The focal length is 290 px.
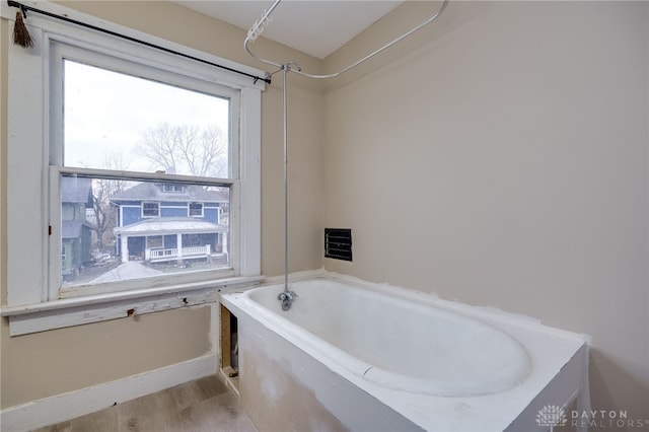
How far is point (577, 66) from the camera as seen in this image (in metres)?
1.09

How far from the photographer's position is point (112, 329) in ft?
4.95

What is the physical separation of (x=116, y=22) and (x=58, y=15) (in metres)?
0.24

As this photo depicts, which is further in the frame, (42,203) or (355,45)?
(355,45)

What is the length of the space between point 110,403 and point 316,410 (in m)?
1.28

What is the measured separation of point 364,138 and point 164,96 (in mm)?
1284

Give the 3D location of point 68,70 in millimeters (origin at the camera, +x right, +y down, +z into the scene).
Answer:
(-1301, -739, 1452)

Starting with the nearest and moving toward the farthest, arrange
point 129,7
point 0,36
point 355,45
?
point 0,36 → point 129,7 → point 355,45

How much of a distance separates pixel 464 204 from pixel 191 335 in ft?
5.70

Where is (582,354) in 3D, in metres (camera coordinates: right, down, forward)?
(0.95, 0.51, 1.06)

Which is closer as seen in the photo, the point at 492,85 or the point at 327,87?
the point at 492,85

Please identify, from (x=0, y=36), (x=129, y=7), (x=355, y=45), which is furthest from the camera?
(x=355, y=45)

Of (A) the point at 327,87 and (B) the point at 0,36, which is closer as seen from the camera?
(B) the point at 0,36

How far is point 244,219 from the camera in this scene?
6.38 feet

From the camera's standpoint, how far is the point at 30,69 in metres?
1.31

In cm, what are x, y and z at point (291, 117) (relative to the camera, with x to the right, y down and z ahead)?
(-25, -74, 215)

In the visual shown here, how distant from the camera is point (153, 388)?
1.61 m

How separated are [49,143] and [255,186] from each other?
3.43ft

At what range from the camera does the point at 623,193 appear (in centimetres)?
100

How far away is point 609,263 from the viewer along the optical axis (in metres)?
1.03

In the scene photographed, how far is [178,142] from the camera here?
5.82 feet

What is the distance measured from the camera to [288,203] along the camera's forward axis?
7.07 ft

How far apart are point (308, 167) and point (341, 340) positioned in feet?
4.17
